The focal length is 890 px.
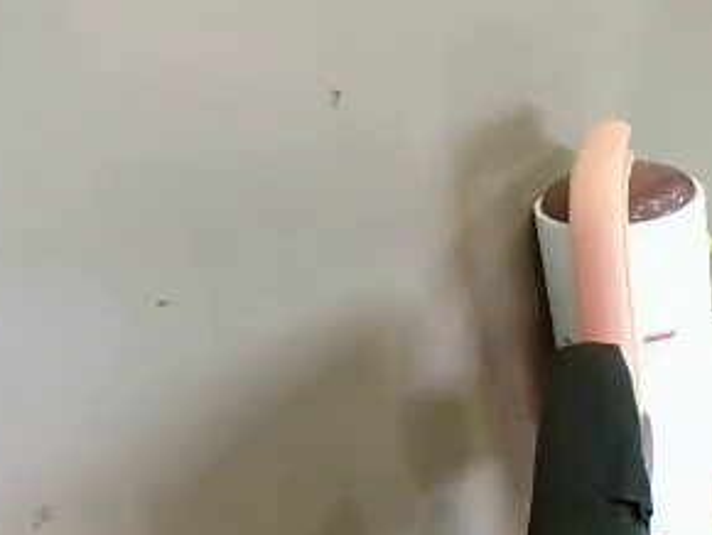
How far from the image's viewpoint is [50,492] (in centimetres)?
13.6

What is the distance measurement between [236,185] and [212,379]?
0.116ft

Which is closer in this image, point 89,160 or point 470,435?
point 89,160

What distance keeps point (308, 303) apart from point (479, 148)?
6.6 centimetres

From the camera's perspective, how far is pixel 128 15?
0.142 meters

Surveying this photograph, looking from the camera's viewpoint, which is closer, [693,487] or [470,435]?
[470,435]

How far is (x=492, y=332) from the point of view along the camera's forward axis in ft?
0.747

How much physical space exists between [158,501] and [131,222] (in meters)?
0.049

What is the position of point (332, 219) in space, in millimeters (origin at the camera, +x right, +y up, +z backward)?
(-5, 10, -182)

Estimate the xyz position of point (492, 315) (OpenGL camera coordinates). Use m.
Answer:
(0.035, -0.012, -0.227)

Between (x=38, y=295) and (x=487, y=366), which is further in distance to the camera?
(x=487, y=366)

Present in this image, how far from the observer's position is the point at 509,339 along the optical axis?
235 millimetres

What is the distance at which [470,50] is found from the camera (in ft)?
0.692

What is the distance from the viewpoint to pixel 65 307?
138mm

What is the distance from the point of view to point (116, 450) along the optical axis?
0.480 feet

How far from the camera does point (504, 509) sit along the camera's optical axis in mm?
239

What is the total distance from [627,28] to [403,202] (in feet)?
0.403

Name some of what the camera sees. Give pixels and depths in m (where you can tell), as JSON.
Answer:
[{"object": "roll", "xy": [627, 249]}, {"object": "table", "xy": [96, 165], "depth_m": 0.141}, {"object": "handle", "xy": [592, 531], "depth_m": 0.120}]
